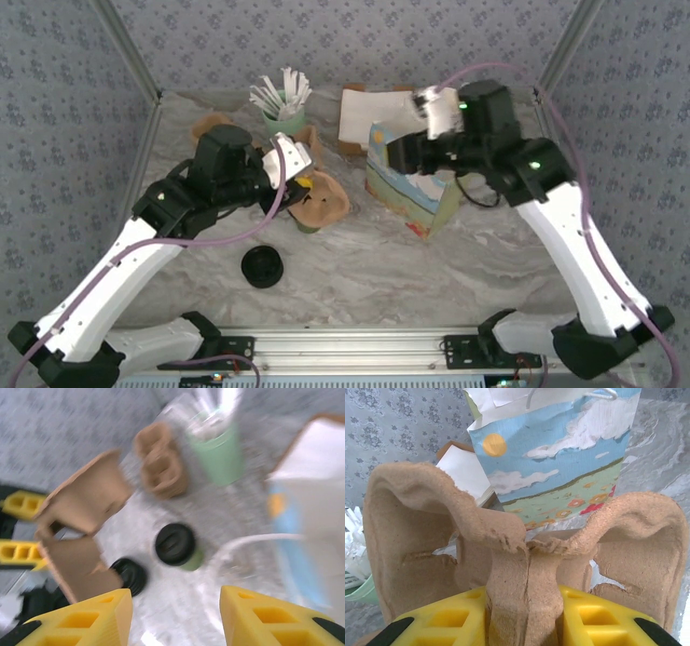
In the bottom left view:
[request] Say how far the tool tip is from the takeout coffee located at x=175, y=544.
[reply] 11.7 inches
